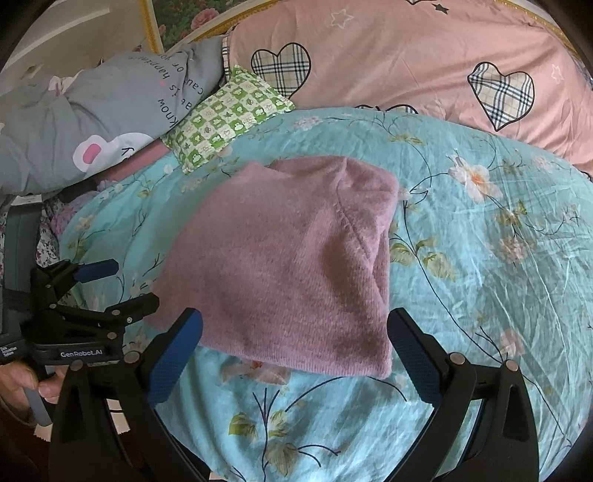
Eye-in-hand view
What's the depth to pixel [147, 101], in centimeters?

41.0 centimeters.

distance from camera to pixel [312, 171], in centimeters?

28.6 centimeters.

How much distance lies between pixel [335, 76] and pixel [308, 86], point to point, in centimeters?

8.4 centimeters.

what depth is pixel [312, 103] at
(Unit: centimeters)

55.2 centimeters.

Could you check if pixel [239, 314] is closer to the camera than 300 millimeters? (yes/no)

Yes.

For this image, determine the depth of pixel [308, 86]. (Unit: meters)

0.515 meters.

